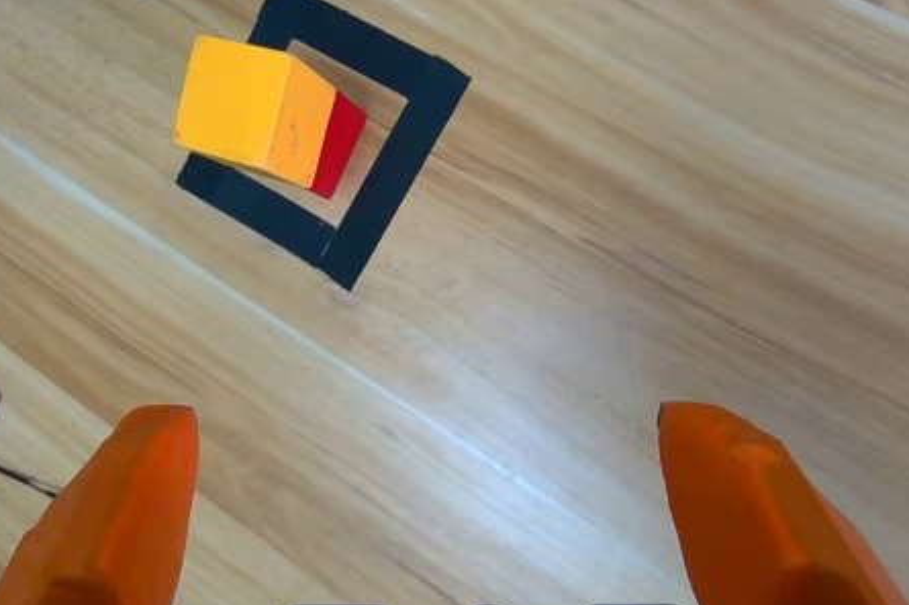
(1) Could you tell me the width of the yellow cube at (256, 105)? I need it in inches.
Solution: Around 2.0 inches across.
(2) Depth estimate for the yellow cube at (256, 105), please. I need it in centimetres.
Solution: Approximately 27.0 centimetres.
